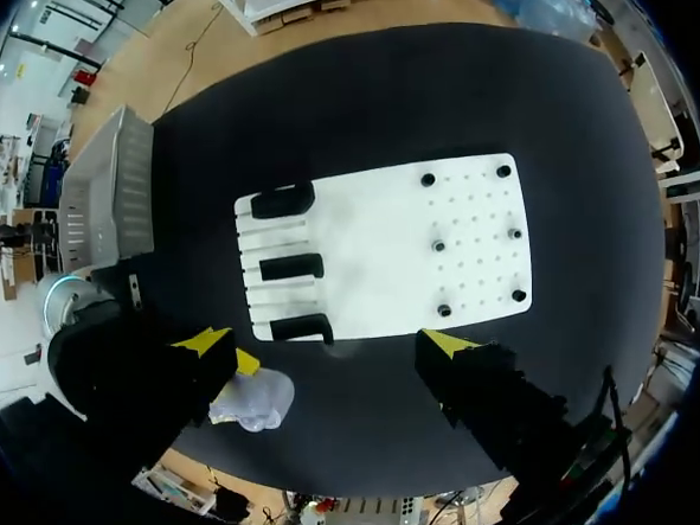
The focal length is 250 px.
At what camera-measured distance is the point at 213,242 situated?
10.31 inches

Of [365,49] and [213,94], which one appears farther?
[213,94]

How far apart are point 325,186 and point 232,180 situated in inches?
4.47

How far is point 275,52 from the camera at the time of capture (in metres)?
0.96

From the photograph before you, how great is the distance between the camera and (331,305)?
0.784 ft

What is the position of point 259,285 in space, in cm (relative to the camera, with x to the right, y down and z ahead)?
(-9.3, 2.4, 24.9)

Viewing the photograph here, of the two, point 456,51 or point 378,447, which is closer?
point 456,51

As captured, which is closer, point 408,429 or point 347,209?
point 347,209

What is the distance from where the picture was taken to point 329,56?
21.9 cm

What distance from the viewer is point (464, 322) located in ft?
0.72

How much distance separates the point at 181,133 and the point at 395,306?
1.167 ft

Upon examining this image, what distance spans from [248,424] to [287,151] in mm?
243

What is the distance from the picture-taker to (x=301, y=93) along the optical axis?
229mm

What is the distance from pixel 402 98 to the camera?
21.3cm

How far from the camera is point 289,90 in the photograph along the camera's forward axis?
231 millimetres

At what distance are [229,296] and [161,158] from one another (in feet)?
0.78

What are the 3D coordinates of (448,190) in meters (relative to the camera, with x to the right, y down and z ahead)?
(0.091, -0.065, 0.211)

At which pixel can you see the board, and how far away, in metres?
[374, 247], 0.227 metres

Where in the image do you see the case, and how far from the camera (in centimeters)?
(254,399), 9.5 centimeters
